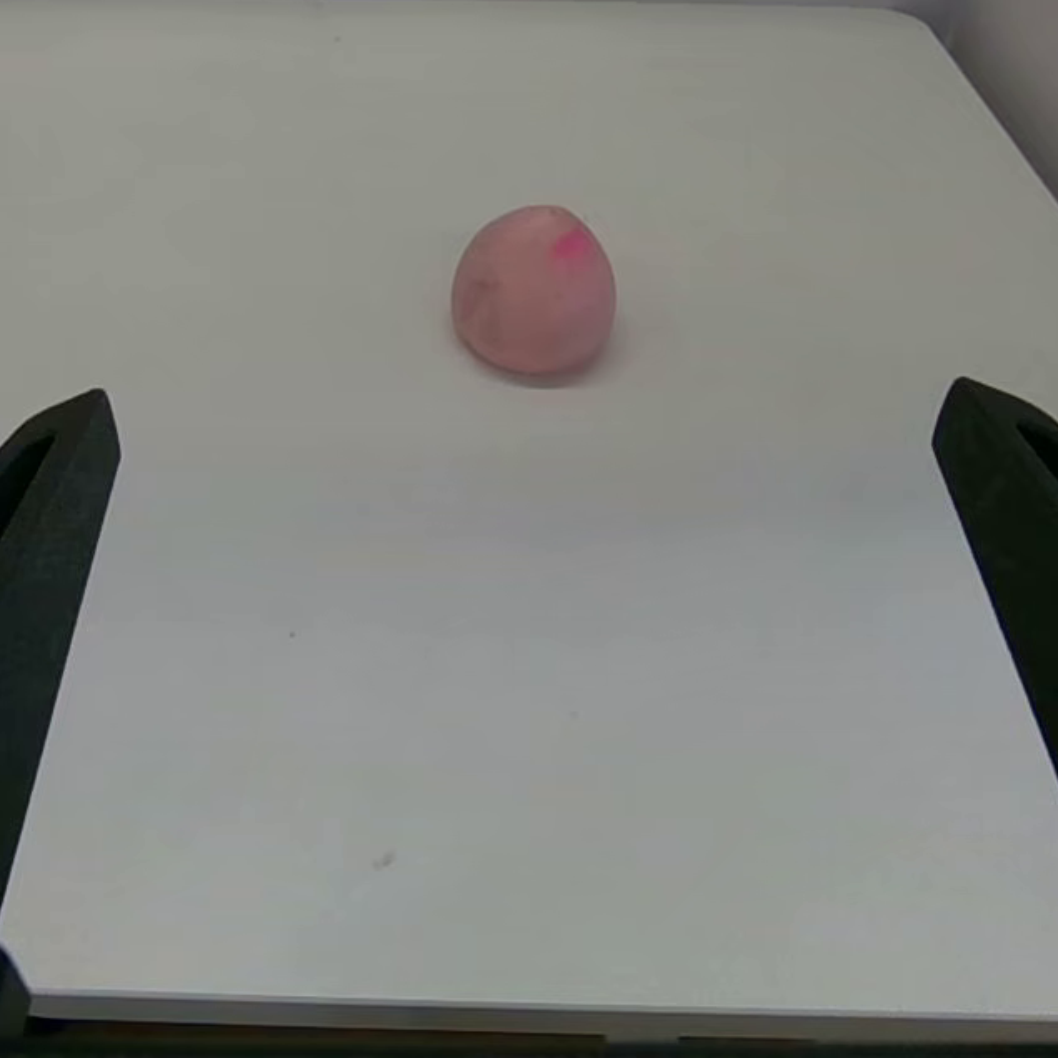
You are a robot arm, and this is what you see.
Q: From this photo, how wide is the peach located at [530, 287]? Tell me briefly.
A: My estimate is 5.8 cm.
